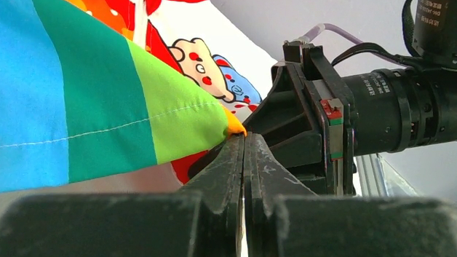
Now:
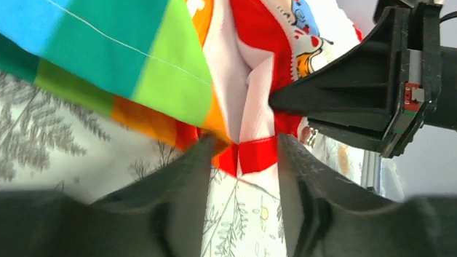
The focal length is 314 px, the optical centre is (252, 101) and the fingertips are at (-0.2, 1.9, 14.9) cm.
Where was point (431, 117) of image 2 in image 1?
[360, 135]
